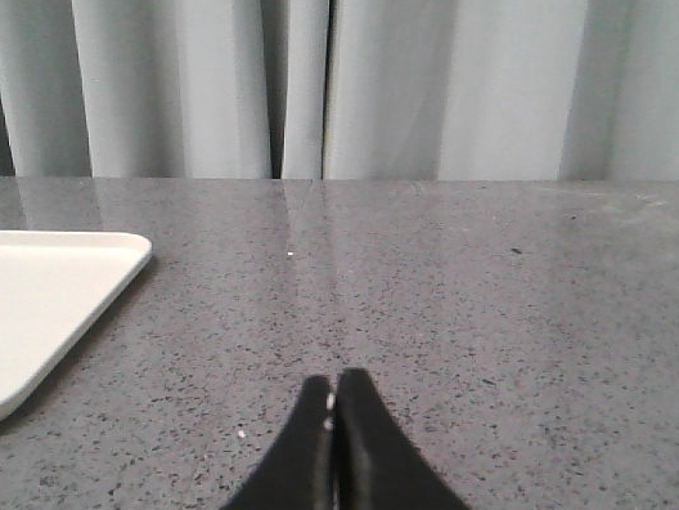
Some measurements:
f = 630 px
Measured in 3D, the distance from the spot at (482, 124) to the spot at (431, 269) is 27 centimetres.
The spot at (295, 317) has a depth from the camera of 36 centimetres.
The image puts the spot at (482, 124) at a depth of 64 centimetres.
